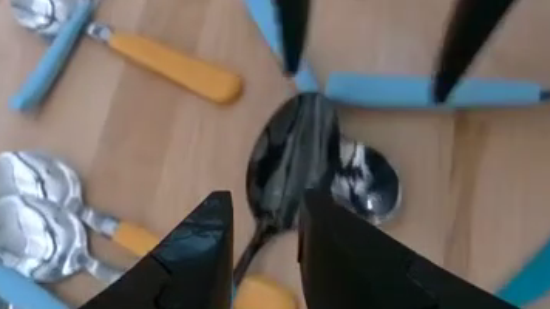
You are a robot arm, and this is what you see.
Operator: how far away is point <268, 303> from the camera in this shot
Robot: 0.219 meters
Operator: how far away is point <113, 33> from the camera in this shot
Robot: 0.305 meters
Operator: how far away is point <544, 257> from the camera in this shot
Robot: 0.202 meters
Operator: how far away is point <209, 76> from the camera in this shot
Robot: 0.272 meters
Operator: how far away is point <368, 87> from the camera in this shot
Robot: 0.241 meters
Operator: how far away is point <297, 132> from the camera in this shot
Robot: 0.220 meters
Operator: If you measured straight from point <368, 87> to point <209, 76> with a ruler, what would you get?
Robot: 0.086 meters
